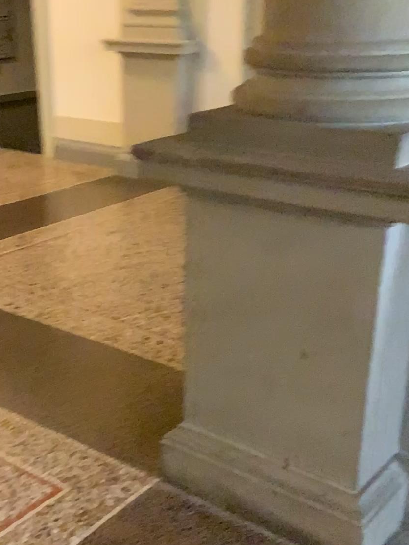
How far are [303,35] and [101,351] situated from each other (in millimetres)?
1541

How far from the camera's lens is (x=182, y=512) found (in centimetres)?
195

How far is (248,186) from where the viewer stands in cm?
157

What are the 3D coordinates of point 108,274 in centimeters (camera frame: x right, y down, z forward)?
(-44, 1, 361)

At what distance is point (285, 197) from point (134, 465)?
98 cm

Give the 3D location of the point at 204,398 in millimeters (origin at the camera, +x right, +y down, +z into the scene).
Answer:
(1, 315, 1927)

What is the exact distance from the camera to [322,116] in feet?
5.35

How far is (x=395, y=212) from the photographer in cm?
149

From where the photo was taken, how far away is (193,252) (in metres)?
1.80

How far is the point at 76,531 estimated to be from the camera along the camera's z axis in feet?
6.12

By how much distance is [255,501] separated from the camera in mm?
1871

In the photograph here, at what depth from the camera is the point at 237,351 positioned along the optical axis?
1828 mm

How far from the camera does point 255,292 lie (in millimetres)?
1752

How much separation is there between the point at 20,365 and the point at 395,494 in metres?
1.38

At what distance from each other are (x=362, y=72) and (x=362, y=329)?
52cm

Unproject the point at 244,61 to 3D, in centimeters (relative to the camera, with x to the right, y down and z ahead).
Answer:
(8, -45, 169)
